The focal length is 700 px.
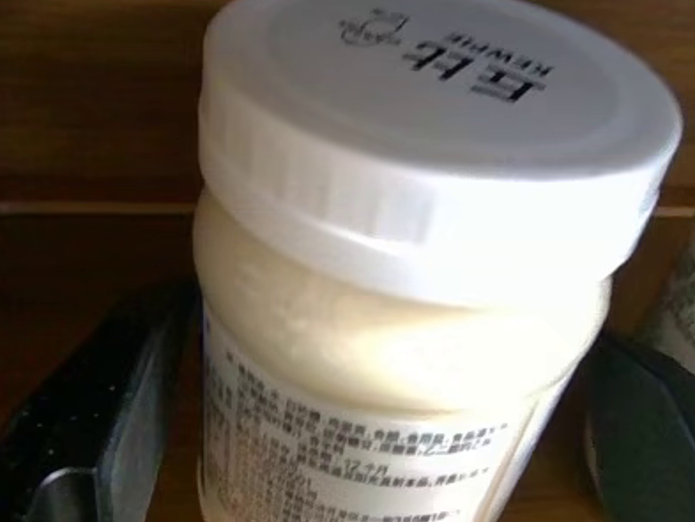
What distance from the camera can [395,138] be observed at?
0.206ft

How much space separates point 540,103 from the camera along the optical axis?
73 millimetres

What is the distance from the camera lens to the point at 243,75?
6.8 centimetres

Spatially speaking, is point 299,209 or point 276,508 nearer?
point 299,209

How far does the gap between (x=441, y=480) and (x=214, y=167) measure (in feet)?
0.16

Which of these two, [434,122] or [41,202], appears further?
[41,202]

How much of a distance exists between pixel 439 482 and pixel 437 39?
55mm

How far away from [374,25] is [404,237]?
3.2cm

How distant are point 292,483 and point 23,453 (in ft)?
0.12

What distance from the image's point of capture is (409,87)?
0.228ft

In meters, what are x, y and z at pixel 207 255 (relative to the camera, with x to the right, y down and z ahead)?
(-0.016, -0.001, 0.080)

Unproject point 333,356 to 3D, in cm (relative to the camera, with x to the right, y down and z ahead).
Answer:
(-0.1, 1.0, 7.3)

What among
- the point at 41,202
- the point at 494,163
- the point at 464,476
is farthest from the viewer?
the point at 41,202

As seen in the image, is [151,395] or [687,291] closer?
[151,395]

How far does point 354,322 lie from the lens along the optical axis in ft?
0.23

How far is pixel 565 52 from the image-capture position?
0.08 metres

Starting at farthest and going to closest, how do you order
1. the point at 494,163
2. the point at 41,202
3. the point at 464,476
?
the point at 41,202 → the point at 464,476 → the point at 494,163

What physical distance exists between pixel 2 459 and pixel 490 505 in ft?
0.21

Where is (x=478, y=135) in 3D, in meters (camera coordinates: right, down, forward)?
(0.012, -0.012, 0.065)

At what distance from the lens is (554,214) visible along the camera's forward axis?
0.215 feet

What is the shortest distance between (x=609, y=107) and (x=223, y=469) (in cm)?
7.2

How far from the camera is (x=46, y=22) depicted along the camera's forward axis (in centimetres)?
16.6

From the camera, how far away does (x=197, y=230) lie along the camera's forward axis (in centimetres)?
8.2
